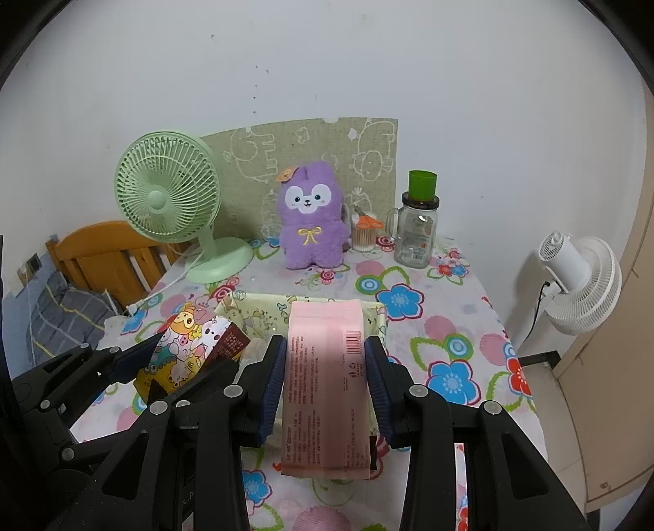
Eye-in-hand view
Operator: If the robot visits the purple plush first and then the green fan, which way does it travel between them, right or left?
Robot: left
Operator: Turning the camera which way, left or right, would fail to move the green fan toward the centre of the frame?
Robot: right
